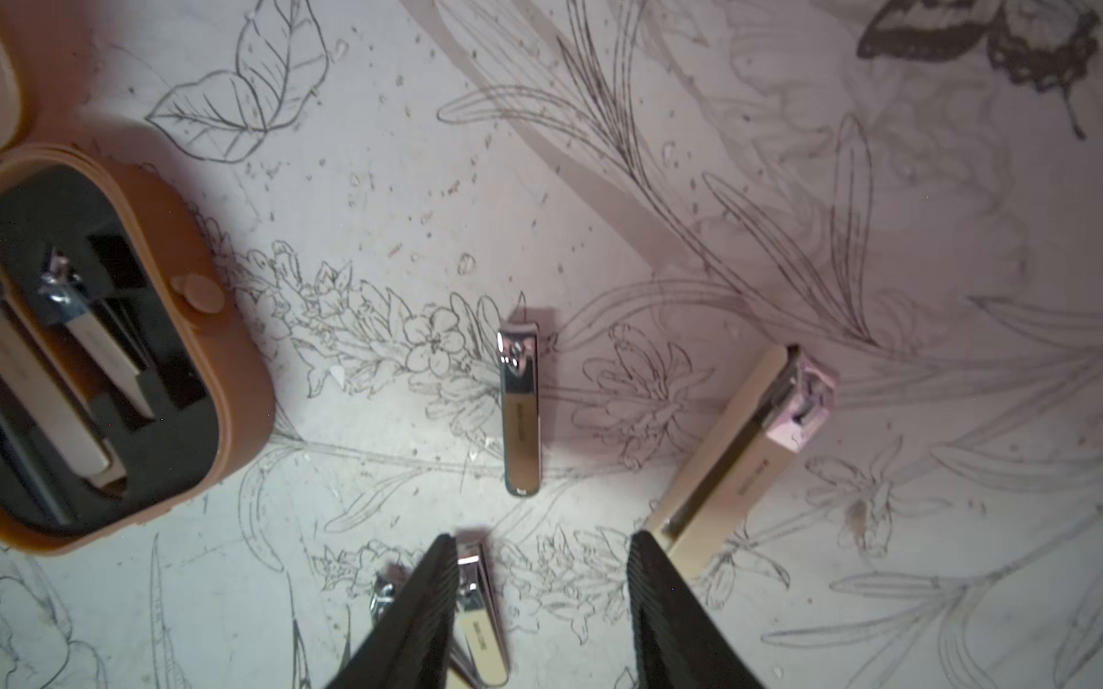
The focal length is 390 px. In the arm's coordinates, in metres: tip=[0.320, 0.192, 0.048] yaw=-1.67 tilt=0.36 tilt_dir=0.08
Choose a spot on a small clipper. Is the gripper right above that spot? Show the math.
Small clipper: pixel (779, 410)
Going straight down, the gripper lands at: (553, 481)
Gap right in the picture ≈ 0.065 m
Gap up in the picture ≈ 0.030 m
Picture right, in the arm's axes = (cos(yaw), sin(yaw)) = (cos(-1.67), sin(-1.67)) = (-0.099, -0.995)
Picture up, in the arm's axes = (-sin(yaw), cos(yaw)) = (0.995, -0.099)
Move = gap right × picture right + gap up × picture up = 0.065 × (-0.099, -0.995) + 0.030 × (0.995, -0.099) = (0.023, -0.068) m
Goal = tip + move = (0.320, 0.192) + (0.023, -0.068) = (0.343, 0.124) m
Distance to move = √(0.023² + (-0.068)²) = 0.072 m
Lined up (within 0.02 m)? 0.072 ≥ 0.02, so no
